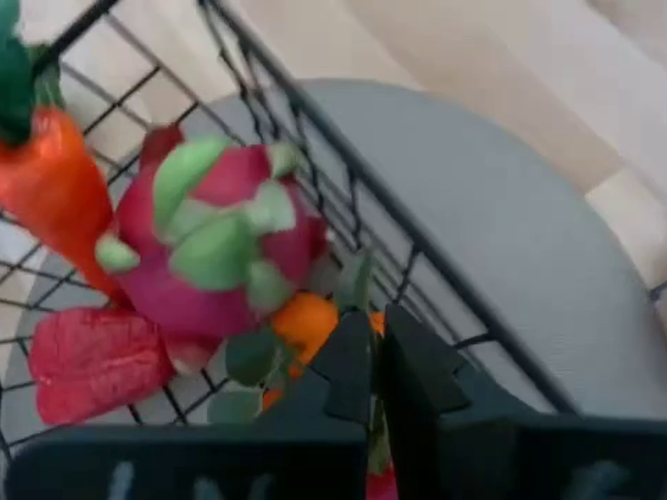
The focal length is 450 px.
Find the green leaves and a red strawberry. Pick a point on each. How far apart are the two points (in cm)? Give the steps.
Green leaves: pixel (357, 284), depth: about 16.4 cm
Red strawberry: pixel (93, 357), depth: about 20.8 cm
Gap in the image plane: about 12.7 cm
Depth gap = 20.8 - 16.4 = 4.4 cm
Straight-line distance = sqrt(gap in the image plane^2 + depth gap^2) = sqrt(12.7^2 + 4.4^2) = 13.4 cm
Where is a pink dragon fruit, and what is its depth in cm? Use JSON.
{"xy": [211, 243], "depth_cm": 13.5}
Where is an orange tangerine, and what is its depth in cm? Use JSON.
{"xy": [300, 322], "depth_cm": 16.5}
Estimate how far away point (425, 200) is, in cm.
24.4
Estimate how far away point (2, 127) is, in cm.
14.0
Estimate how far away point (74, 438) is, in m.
0.033
